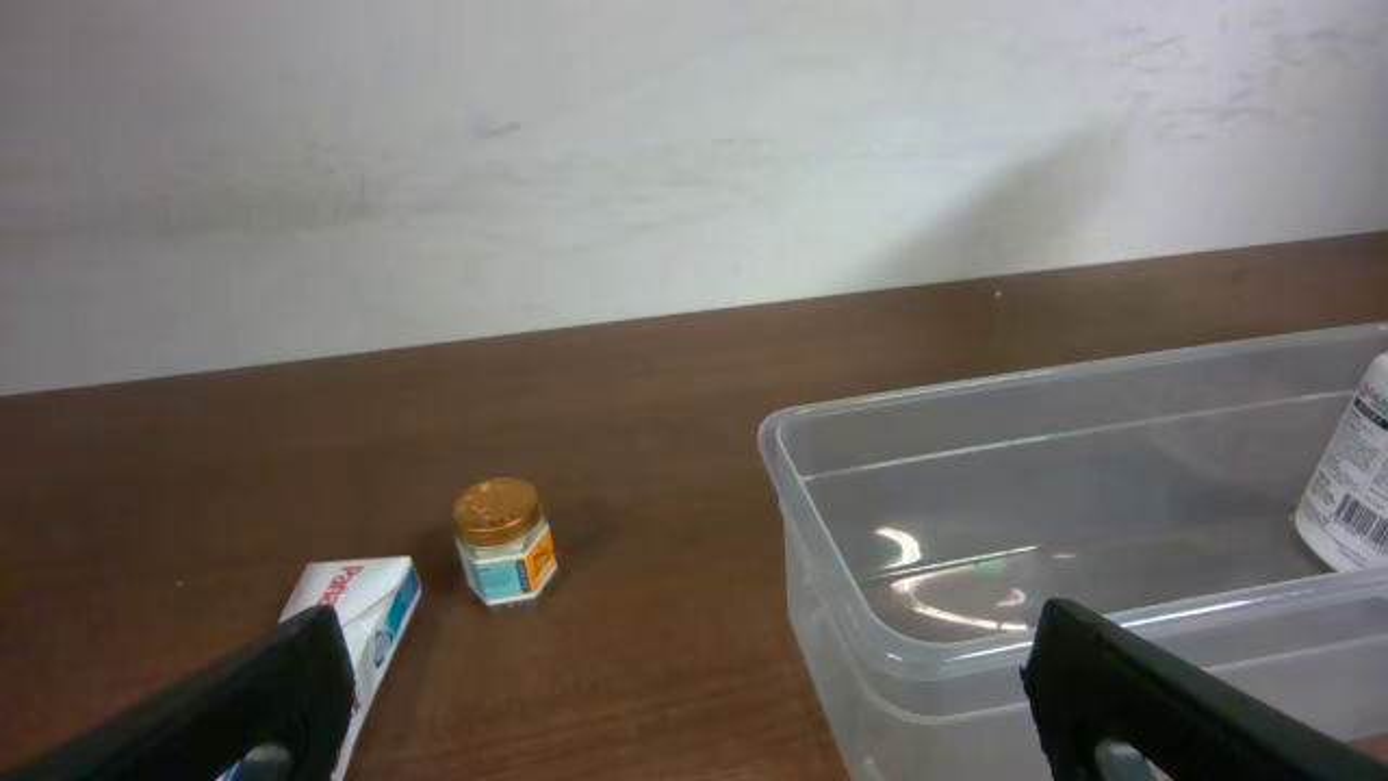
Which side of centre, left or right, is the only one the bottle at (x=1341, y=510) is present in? Right
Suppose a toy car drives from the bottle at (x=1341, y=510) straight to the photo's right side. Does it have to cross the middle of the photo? No
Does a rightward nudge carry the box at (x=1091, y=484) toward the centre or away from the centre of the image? Away from the centre
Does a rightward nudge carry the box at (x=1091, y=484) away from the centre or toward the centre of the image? Away from the centre
